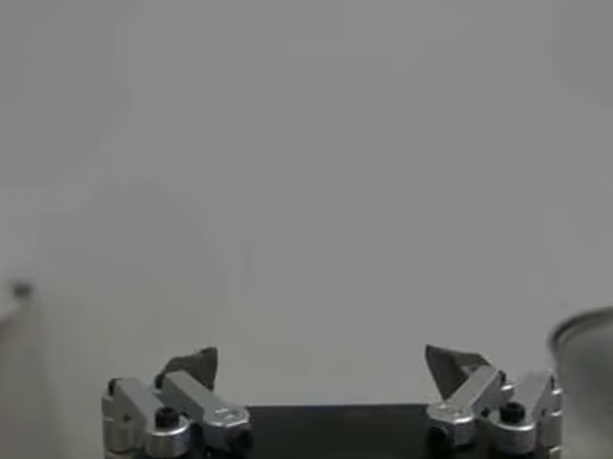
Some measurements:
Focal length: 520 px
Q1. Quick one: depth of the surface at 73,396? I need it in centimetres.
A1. About 62.6 centimetres.

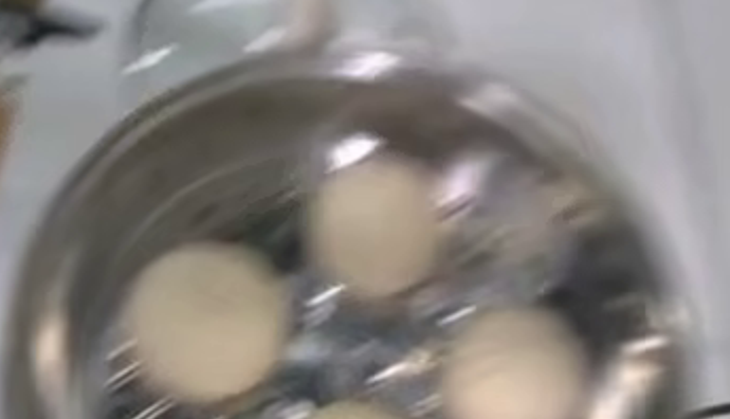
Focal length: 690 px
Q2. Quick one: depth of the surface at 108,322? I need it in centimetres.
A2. About 35.5 centimetres.

